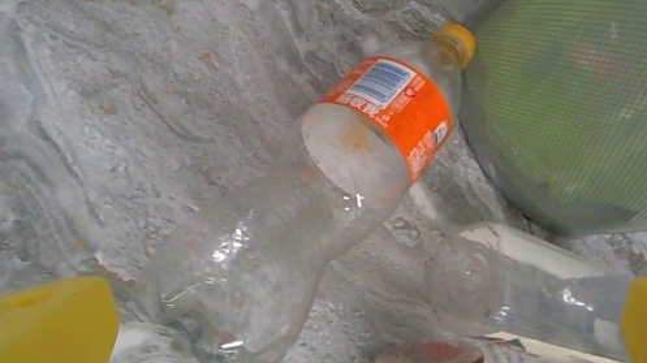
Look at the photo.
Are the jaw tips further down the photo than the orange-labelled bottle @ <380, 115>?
yes
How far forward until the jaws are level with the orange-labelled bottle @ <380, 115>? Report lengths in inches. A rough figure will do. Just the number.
6
